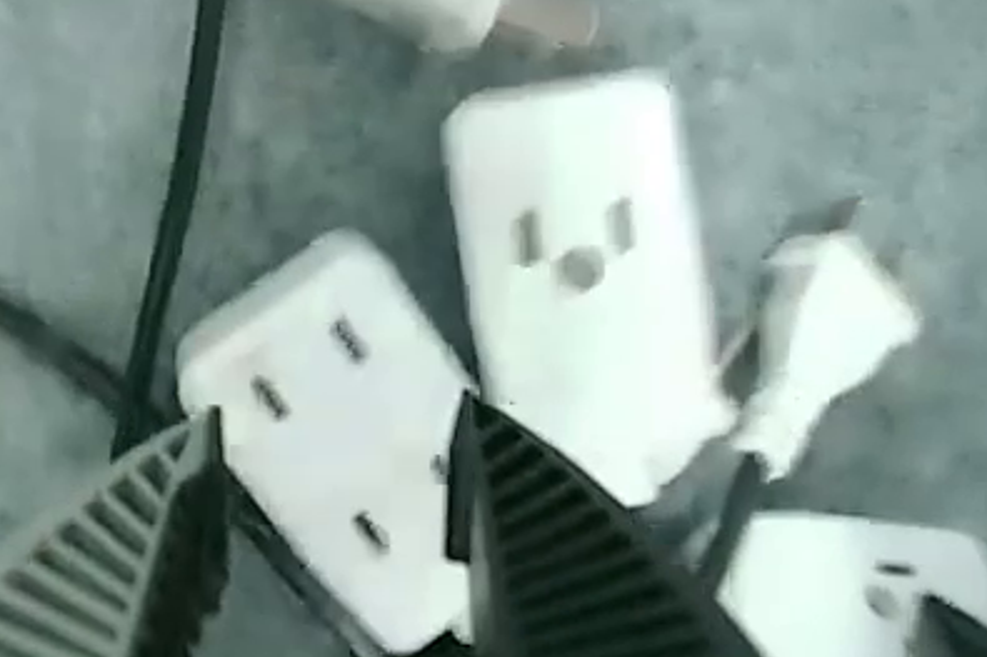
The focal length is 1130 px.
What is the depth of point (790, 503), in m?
0.196
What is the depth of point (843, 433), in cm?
19.9
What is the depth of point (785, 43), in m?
0.194
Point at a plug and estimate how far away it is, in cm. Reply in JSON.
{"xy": [336, 383], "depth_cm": 14.2}
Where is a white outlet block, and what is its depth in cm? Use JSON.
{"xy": [568, 171], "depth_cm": 15.6}
